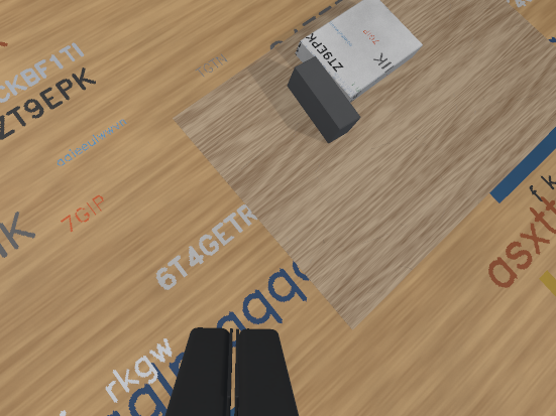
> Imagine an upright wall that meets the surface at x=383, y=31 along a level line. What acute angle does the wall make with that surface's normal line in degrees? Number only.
0
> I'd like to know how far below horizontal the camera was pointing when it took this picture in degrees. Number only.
73
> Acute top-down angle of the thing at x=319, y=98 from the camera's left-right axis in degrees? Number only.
56
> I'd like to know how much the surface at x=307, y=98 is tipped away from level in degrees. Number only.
90
